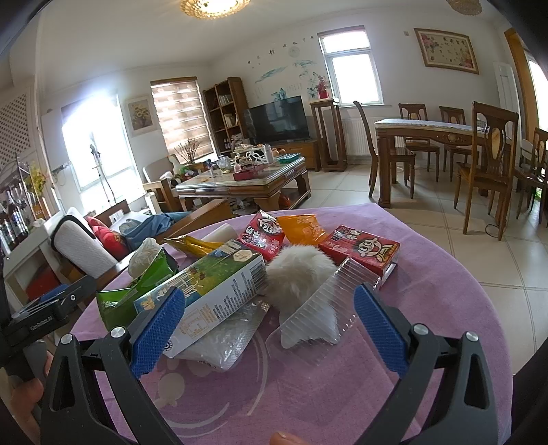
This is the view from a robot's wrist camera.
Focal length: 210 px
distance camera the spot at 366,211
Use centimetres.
The spot at 366,211 sits about 36.5 centimetres away.
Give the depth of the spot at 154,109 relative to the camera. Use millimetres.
3032 millimetres from the camera.
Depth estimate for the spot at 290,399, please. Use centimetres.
Its depth is about 13.1 centimetres.
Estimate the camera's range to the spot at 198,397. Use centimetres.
Roughly 14.2 centimetres from the viewpoint.
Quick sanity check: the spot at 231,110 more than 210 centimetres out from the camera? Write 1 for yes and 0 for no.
1
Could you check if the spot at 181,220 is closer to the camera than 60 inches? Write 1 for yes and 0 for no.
1
